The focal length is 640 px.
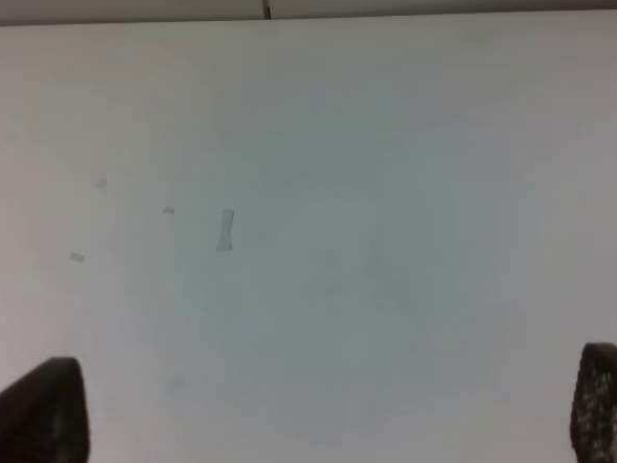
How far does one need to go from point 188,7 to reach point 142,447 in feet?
1.484

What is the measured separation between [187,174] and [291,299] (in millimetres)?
150

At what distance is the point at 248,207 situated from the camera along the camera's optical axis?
0.494 m

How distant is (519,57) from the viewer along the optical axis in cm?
60.2

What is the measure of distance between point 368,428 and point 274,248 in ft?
0.490

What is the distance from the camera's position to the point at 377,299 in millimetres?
435

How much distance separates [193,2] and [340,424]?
46.1 centimetres

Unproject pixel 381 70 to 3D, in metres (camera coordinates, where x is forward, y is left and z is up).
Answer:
(0.598, -0.068, 0.150)

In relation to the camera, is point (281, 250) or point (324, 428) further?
point (281, 250)

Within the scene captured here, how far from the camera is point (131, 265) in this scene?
1.513 feet

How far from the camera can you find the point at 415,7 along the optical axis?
66.0 centimetres

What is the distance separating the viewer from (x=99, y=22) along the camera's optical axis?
26.40 inches

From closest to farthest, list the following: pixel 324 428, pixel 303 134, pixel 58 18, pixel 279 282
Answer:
pixel 324 428
pixel 279 282
pixel 303 134
pixel 58 18

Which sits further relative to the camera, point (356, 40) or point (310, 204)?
point (356, 40)

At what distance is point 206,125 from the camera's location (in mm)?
556

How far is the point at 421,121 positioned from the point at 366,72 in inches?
3.22

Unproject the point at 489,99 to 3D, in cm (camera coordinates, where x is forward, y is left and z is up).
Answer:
(56.6, -15.9, 11.6)

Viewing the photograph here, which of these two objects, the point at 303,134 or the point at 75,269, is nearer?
the point at 75,269

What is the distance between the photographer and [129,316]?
1.424 feet

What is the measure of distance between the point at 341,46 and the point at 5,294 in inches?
14.70

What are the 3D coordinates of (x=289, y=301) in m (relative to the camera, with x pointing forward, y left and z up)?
(0.437, 0.013, -0.048)

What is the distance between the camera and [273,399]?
0.392 metres

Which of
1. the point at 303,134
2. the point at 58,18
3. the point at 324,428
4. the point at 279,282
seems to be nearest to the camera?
the point at 324,428
